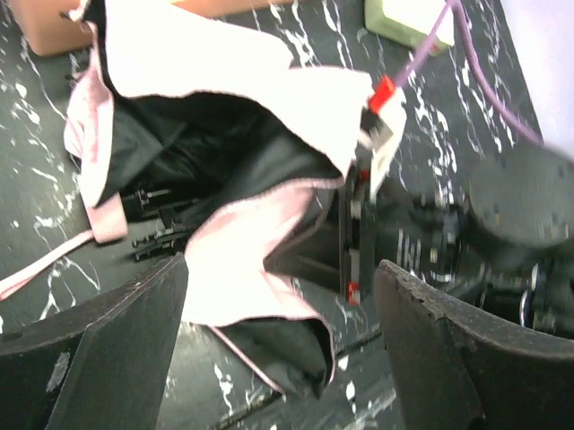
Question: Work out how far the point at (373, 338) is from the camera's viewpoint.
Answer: 41.8 centimeters

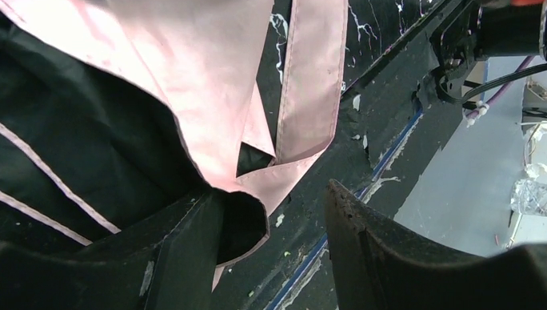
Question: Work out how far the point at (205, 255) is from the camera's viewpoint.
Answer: 11.4 centimeters

